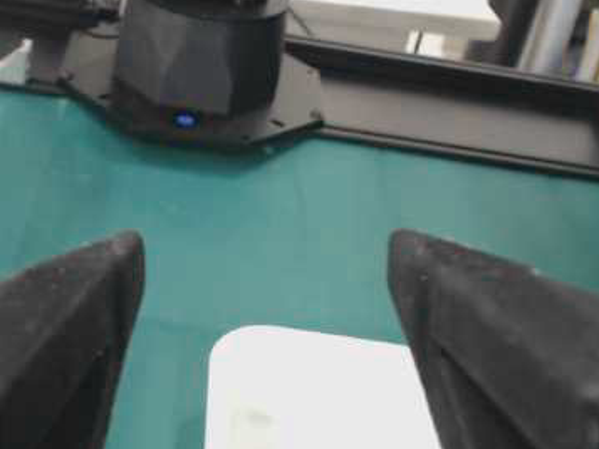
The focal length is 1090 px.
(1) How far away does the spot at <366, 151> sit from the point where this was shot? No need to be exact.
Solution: Looks like 86 cm.
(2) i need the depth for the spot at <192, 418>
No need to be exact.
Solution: 55 cm from the camera.
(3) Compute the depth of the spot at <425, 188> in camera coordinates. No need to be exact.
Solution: Around 83 cm.
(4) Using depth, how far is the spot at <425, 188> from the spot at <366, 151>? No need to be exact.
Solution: ~6 cm
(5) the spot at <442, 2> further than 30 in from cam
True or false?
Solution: true
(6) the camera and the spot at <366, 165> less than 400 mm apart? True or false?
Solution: false
